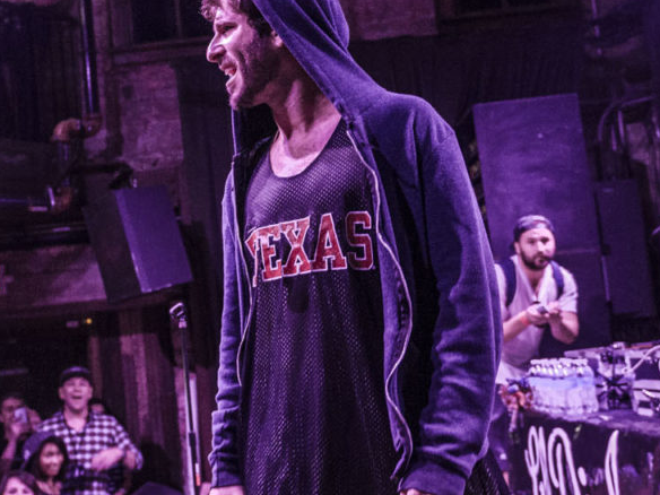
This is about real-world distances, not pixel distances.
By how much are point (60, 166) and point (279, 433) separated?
22.4 feet

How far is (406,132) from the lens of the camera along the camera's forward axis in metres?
1.48

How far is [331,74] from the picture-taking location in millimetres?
1558

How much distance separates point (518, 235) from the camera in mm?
5042

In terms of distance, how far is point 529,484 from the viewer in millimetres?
4449

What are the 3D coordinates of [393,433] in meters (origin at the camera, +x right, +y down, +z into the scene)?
(0.10, 0.29, 1.36)

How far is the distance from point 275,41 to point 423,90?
6.58m

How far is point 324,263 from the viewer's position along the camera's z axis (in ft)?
4.88

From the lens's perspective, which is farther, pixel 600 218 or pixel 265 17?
pixel 600 218

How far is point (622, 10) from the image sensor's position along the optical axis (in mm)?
7941

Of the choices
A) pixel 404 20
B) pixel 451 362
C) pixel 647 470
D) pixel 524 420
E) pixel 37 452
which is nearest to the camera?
pixel 451 362

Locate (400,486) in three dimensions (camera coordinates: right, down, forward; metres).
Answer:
(0.10, 0.36, 1.32)

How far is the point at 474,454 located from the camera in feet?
4.40

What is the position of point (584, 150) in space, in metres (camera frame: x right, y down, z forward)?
(1.95, -0.74, 6.92)

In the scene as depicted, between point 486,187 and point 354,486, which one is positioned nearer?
point 354,486

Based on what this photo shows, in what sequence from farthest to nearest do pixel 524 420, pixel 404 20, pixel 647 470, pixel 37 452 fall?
pixel 404 20 → pixel 37 452 → pixel 524 420 → pixel 647 470

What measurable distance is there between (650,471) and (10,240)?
21.1ft

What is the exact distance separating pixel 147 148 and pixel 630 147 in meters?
4.45

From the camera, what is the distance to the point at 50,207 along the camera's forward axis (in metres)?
7.65

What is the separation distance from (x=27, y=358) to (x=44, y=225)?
5.16ft

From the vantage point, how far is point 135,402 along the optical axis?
7988mm

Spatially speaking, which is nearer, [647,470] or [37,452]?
[647,470]

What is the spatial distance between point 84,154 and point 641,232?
4927mm
